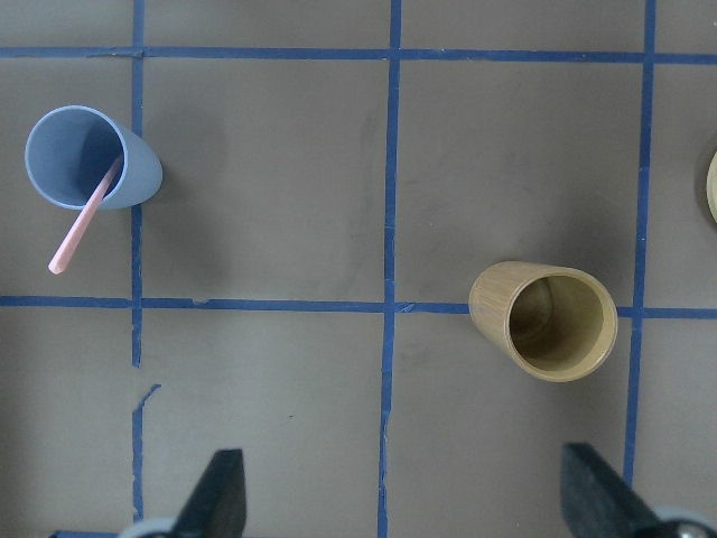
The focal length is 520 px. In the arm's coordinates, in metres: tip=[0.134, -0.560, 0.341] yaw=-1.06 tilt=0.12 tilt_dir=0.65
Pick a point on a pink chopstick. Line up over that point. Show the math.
Pink chopstick: pixel (61, 260)
Spot straight below the gripper: (380, 330)
Gap right in the picture ~ -0.190 m
Gap up in the picture ~ 0.068 m
Picture right, in the arm's axes = (cos(yaw), sin(yaw)) = (cos(-1.06), sin(-1.06)) = (0.489, -0.872)
Picture up, in the arm's axes = (-sin(yaw), cos(yaw)) = (0.872, 0.489)
Move = gap right * picture right + gap up * picture up = -0.190 * (0.489, -0.872) + 0.068 * (0.872, 0.489) = (-0.034, 0.199) m
Goal = tip + move = (0.134, -0.560) + (-0.034, 0.199) = (0.100, -0.361) m
Distance to move = sqrt((-0.034)**2 + 0.199**2) = 0.202 m
Lined up before the move (within 0.02 m)? 0.202 >= 0.02, so no
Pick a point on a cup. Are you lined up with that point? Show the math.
Cup: pixel (549, 314)
Spot straight below the gripper: (380, 330)
Gap right in the picture ~ 0.156 m
Gap up in the picture ~ 0.014 m
Picture right, in the arm's axes = (cos(yaw), sin(yaw)) = (cos(-1.06), sin(-1.06)) = (0.489, -0.872)
Picture up, in the arm's axes = (-sin(yaw), cos(yaw)) = (0.872, 0.489)
Move = gap right * picture right + gap up * picture up = 0.156 * (0.489, -0.872) + 0.014 * (0.872, 0.489) = (0.088, -0.129) m
Goal = tip + move = (0.134, -0.560) + (0.088, -0.129) = (0.222, -0.689) m
Distance to move = sqrt(0.088**2 + (-0.129)**2) = 0.156 m
Lined up (within 0.02 m)? 0.156 >= 0.02, so no
